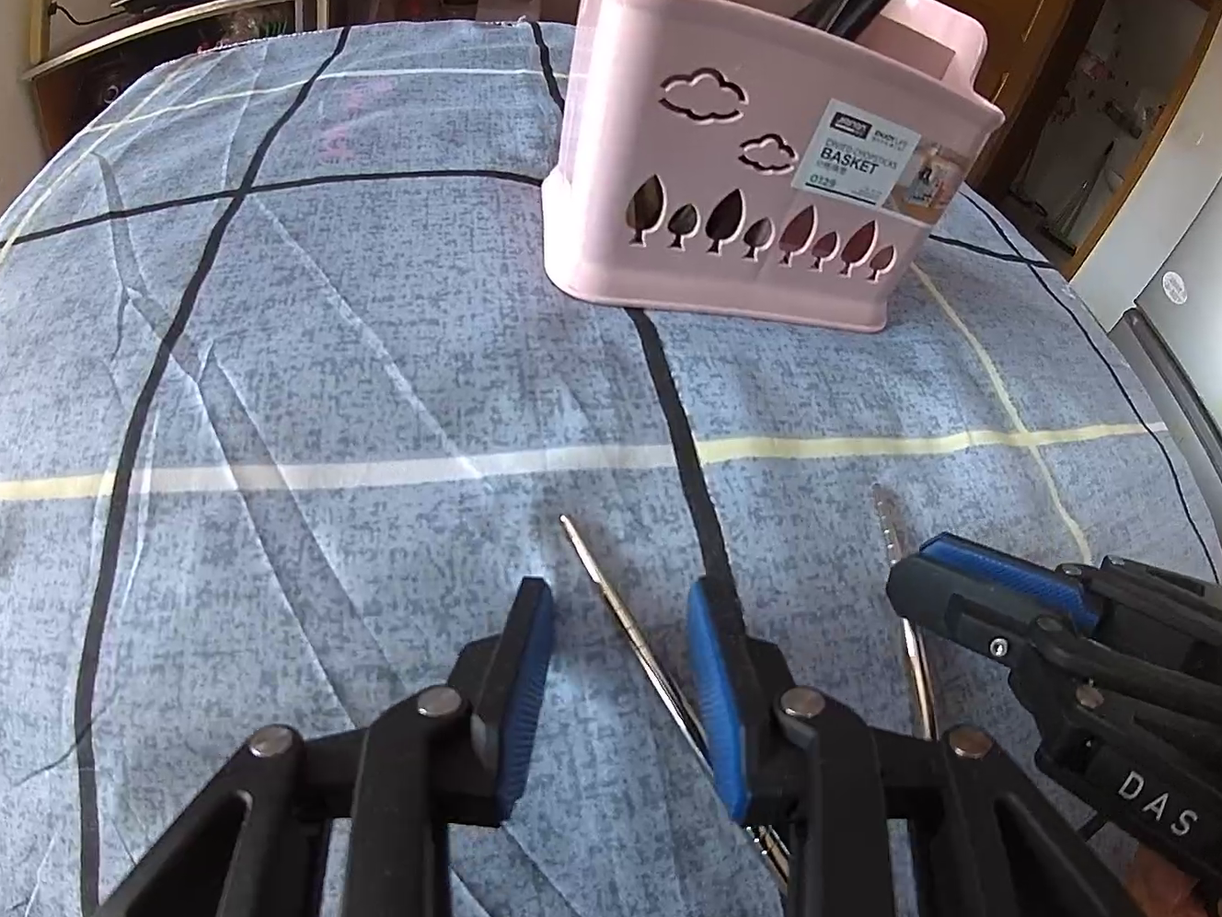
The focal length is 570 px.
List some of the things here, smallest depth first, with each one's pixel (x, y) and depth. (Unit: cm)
- metal chopstick: [769, 845]; 10.0 cm
- metal chopstick: [917, 667]; 13.3 cm

